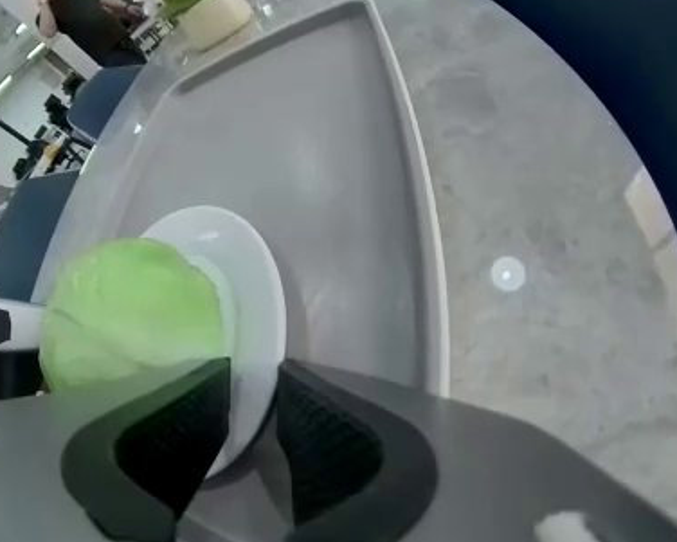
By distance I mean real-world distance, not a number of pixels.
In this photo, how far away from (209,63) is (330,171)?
0.792 ft

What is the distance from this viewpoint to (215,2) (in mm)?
279

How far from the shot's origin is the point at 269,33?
21.3cm

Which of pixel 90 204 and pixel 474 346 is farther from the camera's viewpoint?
pixel 90 204

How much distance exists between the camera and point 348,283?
0.132 meters

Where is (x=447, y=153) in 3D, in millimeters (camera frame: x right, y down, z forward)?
(63, -63, 147)

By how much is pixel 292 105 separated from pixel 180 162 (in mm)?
117

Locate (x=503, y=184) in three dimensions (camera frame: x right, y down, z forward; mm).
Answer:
(86, -41, 134)

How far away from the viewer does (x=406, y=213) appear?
0.440ft

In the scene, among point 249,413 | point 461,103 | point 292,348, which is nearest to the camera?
point 249,413

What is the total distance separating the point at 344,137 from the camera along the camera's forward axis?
16.0 cm

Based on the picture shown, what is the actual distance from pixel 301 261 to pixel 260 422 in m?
0.078

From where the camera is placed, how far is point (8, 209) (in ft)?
0.990

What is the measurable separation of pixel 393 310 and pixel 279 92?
192mm

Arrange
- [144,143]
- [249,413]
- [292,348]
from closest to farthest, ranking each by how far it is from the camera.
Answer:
[249,413] < [292,348] < [144,143]

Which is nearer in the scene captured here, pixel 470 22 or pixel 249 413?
pixel 249 413

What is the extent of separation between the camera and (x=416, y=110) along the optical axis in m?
0.162

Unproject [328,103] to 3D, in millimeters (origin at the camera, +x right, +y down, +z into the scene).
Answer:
(-2, -117, 173)

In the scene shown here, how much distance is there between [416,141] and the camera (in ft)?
0.427

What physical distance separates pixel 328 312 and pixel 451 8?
292 millimetres

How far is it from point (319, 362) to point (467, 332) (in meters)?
0.064

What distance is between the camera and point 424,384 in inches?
4.64

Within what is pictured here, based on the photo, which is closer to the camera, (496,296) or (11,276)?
(496,296)
